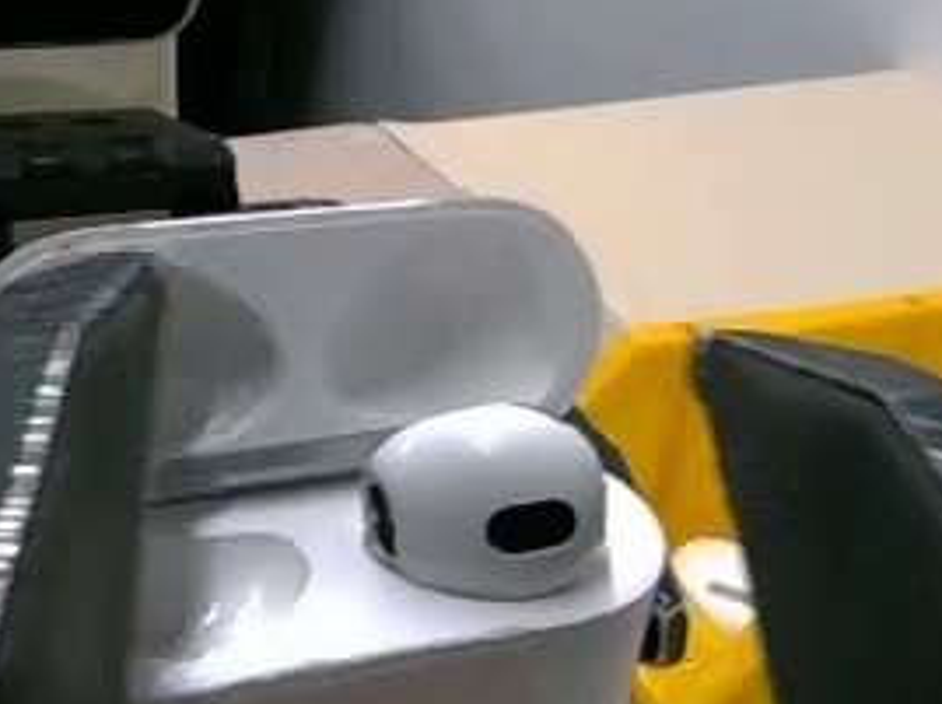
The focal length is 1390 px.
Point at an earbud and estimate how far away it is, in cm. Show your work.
Location: (485, 495)
Edges: (365, 502), (604, 502)
Apparent size = 604 - 365 = 239 px
Actual size: about 1.8 cm
Depth = focal length * actual size / apparent size = 1390 * 1.8 / 239 = 10.5 cm
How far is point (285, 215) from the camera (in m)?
0.114
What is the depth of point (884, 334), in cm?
41.5
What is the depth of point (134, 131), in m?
0.169
